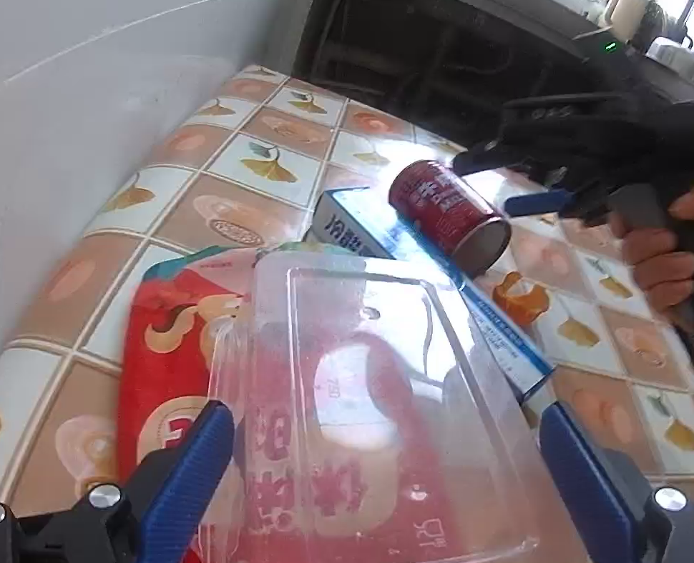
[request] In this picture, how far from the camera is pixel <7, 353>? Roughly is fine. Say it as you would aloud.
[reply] Eighteen centimetres.
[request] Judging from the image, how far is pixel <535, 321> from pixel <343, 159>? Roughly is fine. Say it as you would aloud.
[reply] Twenty-five centimetres.
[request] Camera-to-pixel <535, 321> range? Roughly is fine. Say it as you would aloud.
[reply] Thirty-four centimetres.
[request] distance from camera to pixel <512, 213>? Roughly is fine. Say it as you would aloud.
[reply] Thirty-three centimetres.
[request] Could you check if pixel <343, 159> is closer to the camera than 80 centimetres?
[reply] Yes.
